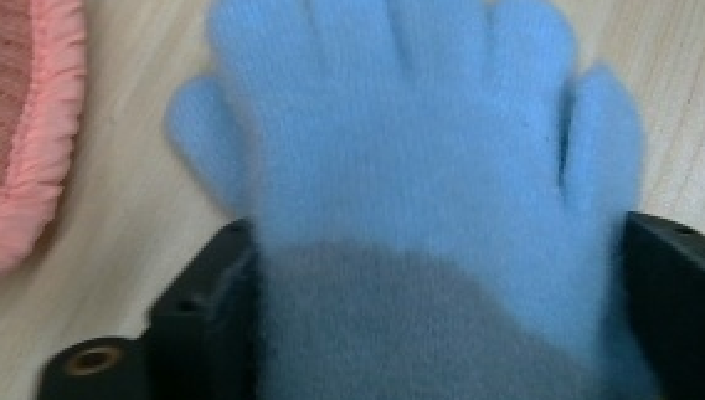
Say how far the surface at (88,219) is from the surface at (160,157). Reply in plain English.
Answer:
As the crow flies, the surface at (88,219) to the surface at (160,157) is 2 centimeters.
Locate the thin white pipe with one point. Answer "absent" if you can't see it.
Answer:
absent
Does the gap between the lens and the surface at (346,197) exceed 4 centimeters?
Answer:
yes
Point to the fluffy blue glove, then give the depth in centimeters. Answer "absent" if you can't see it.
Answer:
(413,155), 9 centimeters
